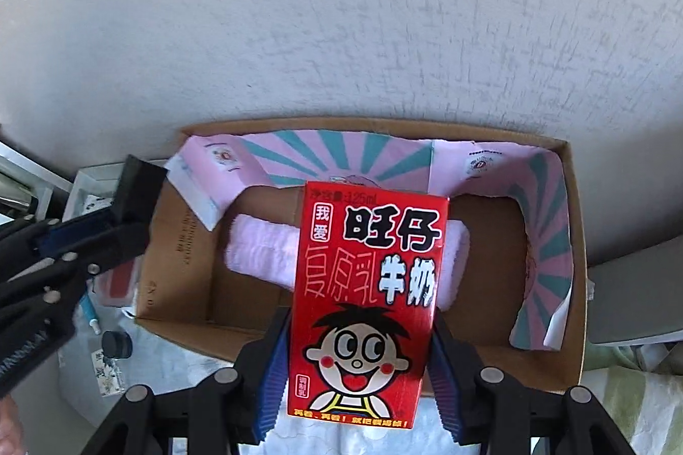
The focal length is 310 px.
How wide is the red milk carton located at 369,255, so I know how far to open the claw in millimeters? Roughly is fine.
46 millimetres.
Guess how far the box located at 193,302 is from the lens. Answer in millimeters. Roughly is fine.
257 millimetres.
